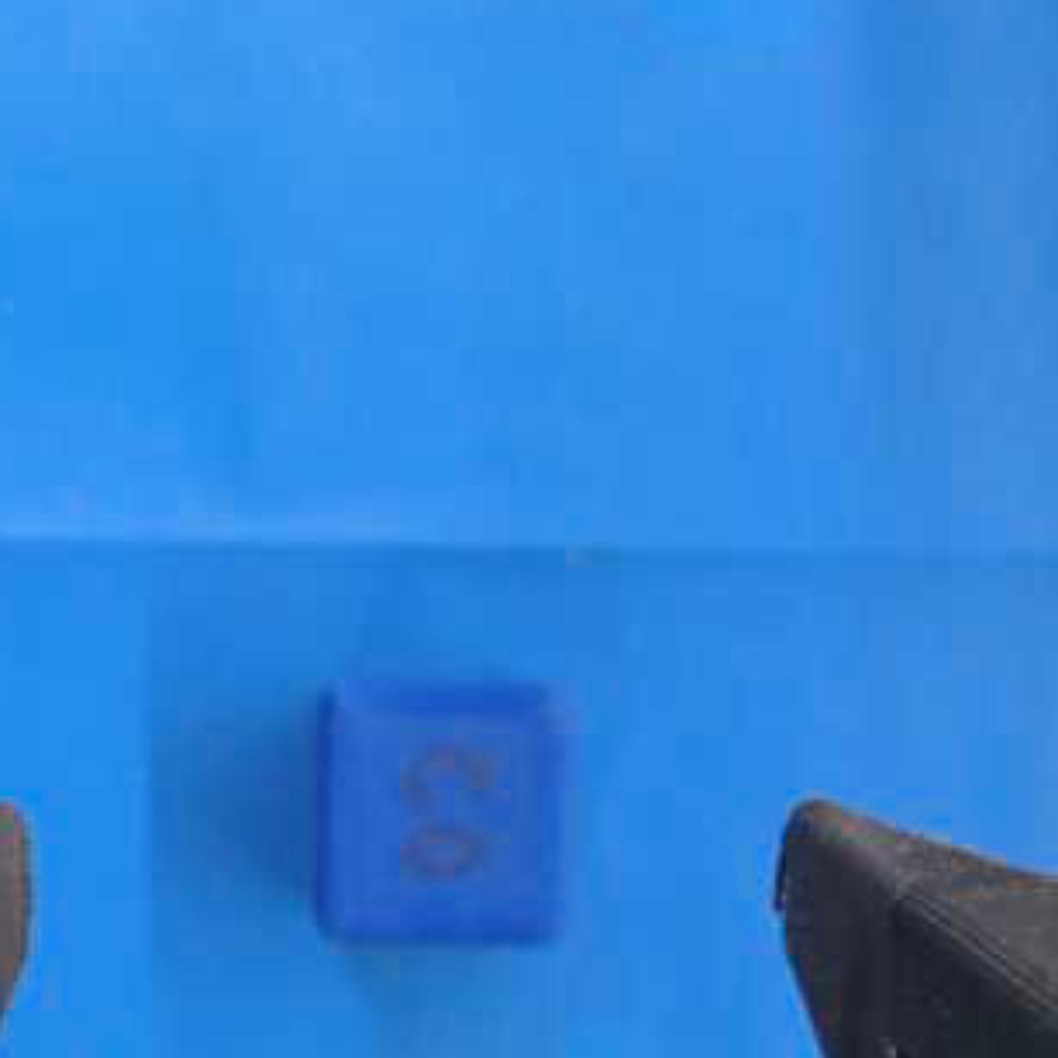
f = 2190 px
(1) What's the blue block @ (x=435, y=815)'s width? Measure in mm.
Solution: Close to 38 millimetres.
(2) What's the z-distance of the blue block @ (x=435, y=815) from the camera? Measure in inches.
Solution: Depth: 13 inches.
